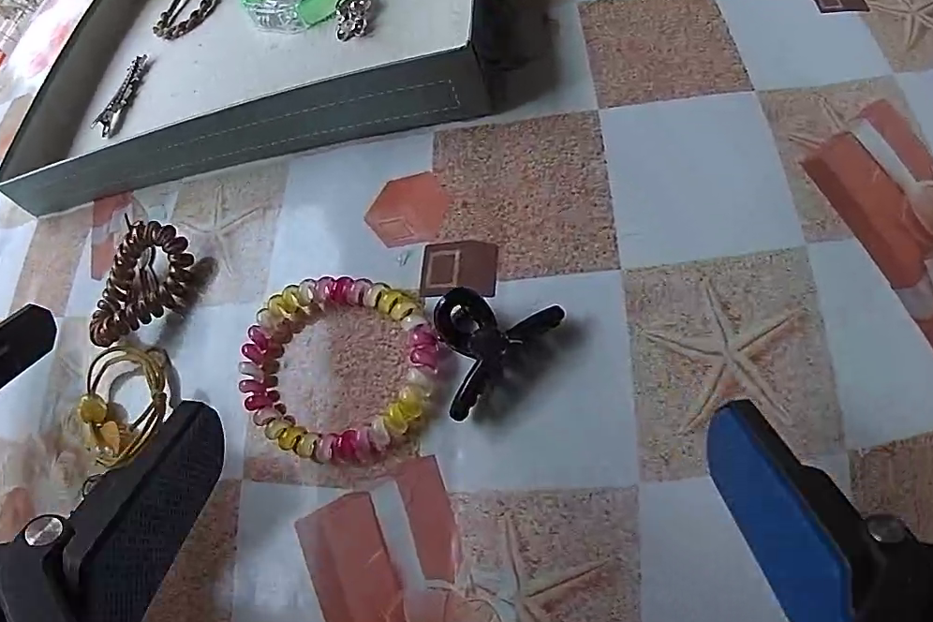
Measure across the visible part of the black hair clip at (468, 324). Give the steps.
True size ≈ 2.5 cm
Endpoints: (441, 297), (504, 360)
Size in the image = √((504 - 441)² + (360 - 297)²) = 89 px
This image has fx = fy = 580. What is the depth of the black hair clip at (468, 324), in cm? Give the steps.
Distance from the camera = focal length · true size / size in the image = 580 · 2.5 / 89 = 16.3 cm
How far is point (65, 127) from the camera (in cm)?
30.9
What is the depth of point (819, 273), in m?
0.155
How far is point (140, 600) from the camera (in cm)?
6.9
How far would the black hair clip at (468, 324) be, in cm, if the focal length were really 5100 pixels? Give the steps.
Distance from the camera = focal length · true size / size in the image = 5100 · 2.5 / 89 = 143.3 cm
